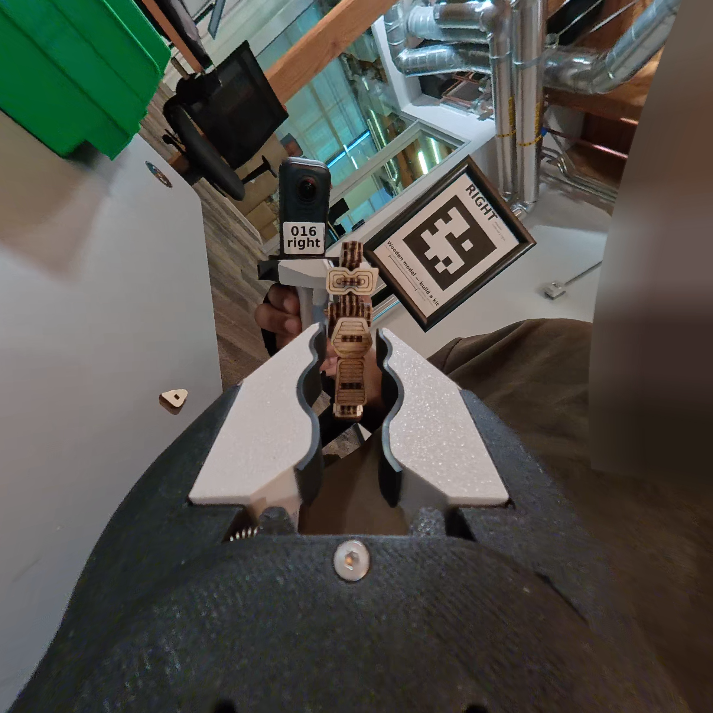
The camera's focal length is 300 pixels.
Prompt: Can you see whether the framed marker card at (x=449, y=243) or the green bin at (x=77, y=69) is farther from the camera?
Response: framed marker card

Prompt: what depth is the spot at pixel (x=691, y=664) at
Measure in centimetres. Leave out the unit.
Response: 14.9

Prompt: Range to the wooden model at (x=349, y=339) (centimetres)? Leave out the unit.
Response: 13.9

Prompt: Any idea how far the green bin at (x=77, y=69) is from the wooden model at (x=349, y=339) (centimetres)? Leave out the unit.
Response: 26.0

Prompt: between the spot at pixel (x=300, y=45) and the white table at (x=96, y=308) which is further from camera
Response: spot at pixel (x=300, y=45)

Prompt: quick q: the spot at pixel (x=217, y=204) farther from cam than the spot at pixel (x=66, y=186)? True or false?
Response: true

